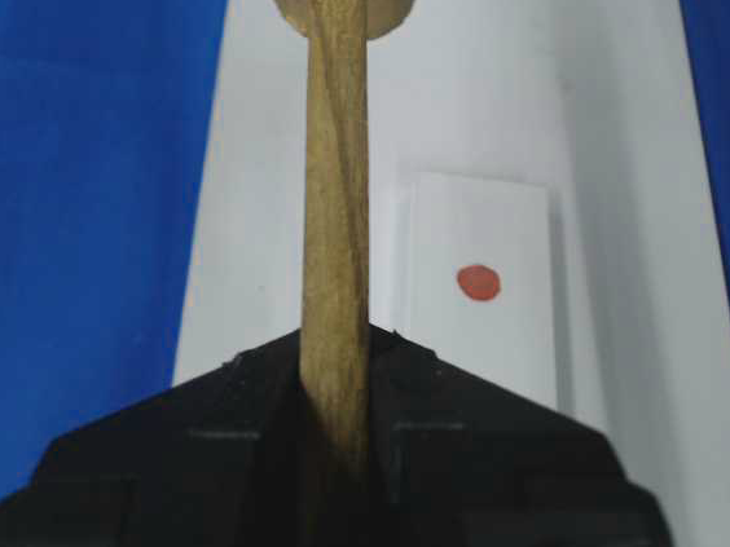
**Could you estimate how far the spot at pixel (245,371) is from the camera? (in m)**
approx. 0.113 m

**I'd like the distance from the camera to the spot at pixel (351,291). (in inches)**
approx. 4.9 in

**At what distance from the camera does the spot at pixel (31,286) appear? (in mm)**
approx. 322 mm

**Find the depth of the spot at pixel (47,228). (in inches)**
approx. 13.1 in

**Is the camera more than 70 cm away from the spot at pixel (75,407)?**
nope

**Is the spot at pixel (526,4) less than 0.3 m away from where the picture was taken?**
nope

